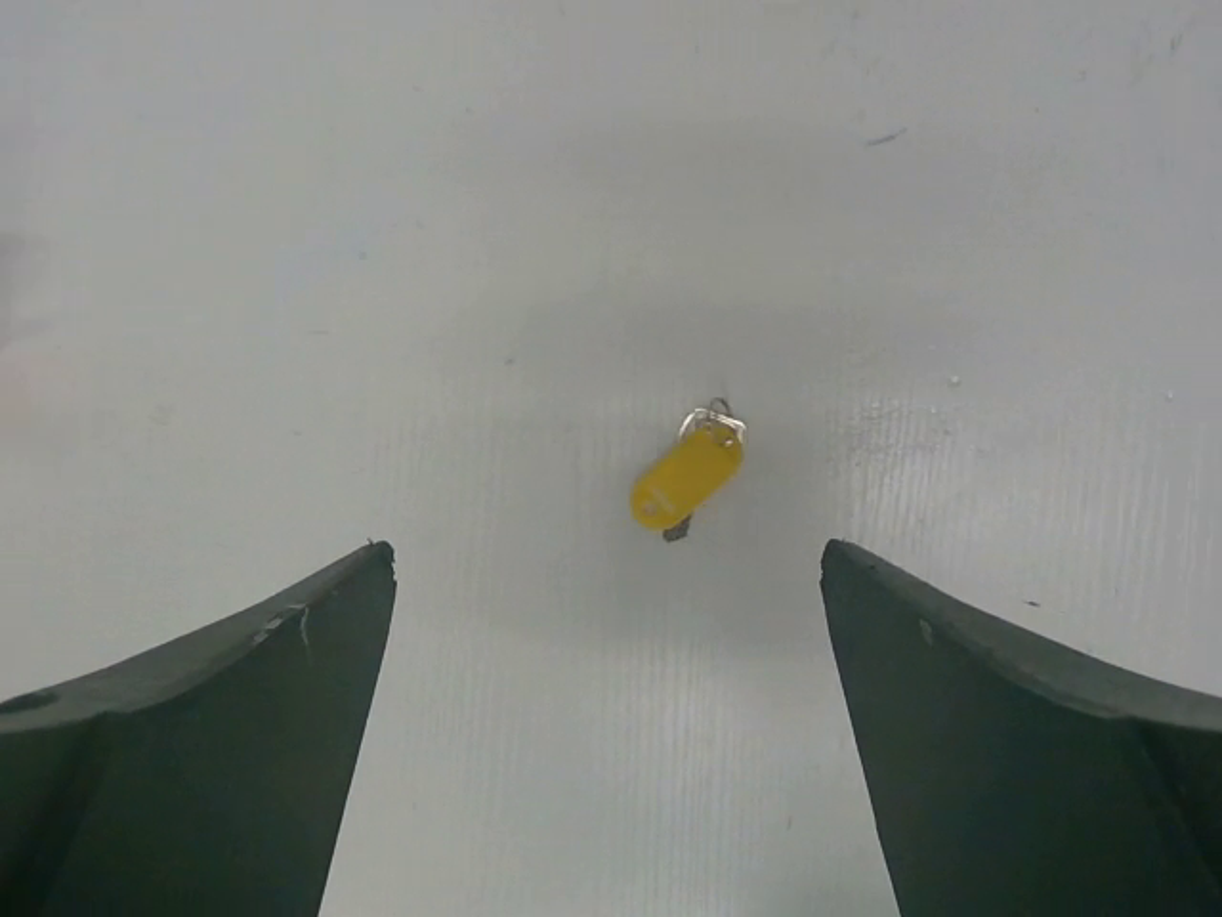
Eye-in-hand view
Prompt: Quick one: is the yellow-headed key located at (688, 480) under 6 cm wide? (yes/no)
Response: yes

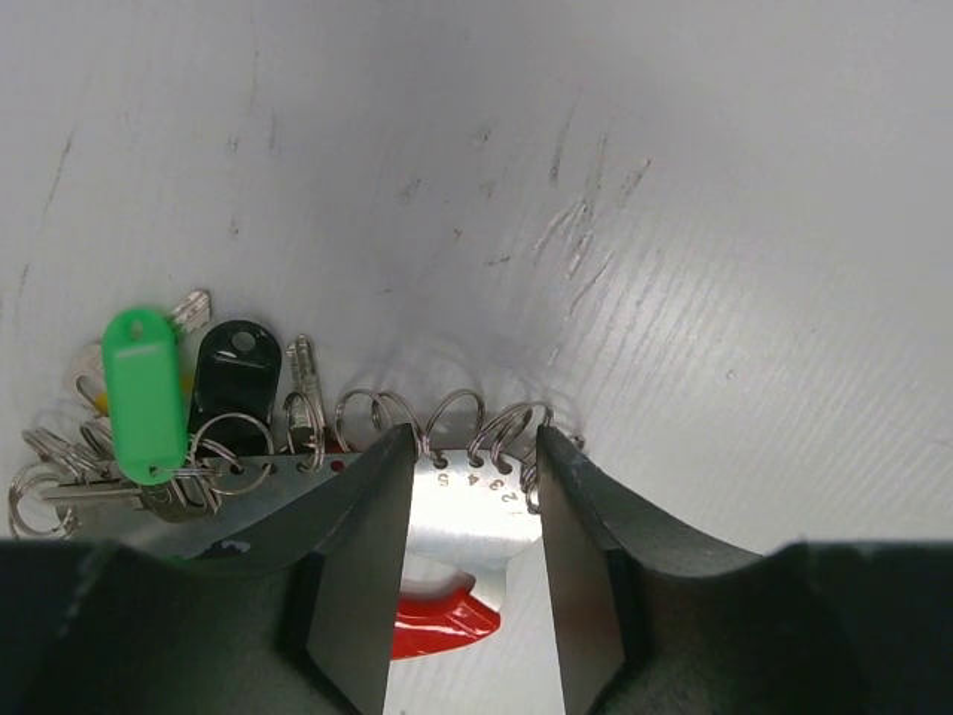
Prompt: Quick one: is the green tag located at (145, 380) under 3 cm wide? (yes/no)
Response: yes

